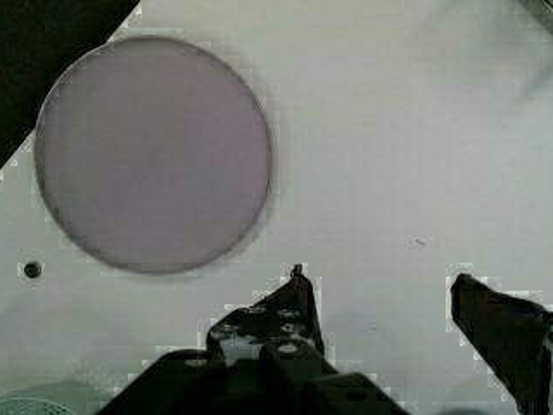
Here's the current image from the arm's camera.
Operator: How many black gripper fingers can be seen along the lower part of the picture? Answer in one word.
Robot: Two
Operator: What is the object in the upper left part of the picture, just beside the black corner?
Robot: It is a flat, round, greyish-purple disc that looks like a plate.
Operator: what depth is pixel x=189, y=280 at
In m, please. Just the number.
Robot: 0.541
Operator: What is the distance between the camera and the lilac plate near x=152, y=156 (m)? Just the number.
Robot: 0.511
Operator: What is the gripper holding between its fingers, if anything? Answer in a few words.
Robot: Nothing, it is empty.
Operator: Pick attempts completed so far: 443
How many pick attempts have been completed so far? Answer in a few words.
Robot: 443 pick attempts
